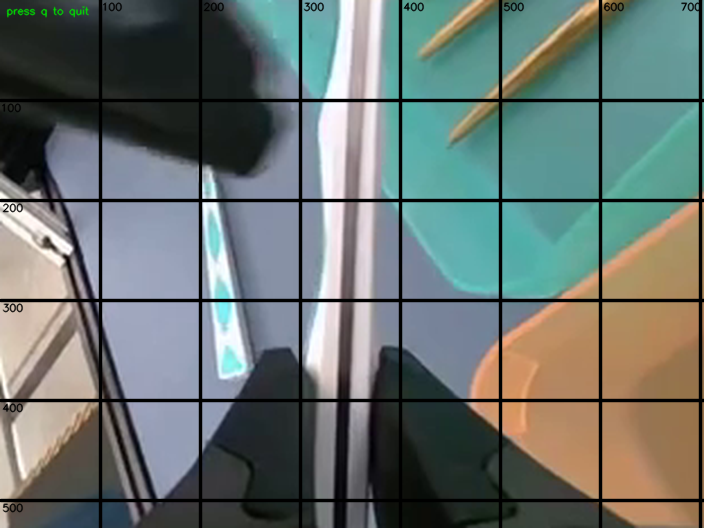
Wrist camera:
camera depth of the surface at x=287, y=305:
34 cm
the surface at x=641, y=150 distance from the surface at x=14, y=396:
205 cm
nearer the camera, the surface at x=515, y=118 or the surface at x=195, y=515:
the surface at x=195, y=515
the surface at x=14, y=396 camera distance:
196 cm
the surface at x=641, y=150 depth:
24 cm
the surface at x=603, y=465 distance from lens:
23 cm
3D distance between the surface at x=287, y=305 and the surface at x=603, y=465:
16 cm
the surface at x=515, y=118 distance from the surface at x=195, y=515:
23 cm
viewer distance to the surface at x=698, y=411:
21 cm
